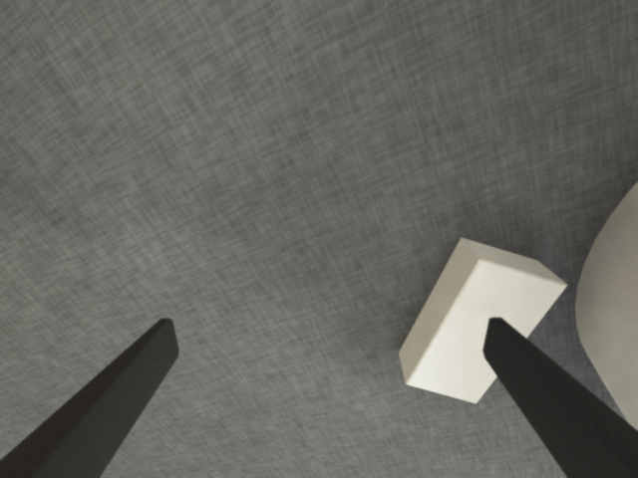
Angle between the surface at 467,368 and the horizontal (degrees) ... 0
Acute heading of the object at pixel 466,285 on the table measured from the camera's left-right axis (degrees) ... 74
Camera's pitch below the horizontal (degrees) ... 66
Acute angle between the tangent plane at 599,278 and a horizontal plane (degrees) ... 77
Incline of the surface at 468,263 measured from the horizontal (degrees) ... 90
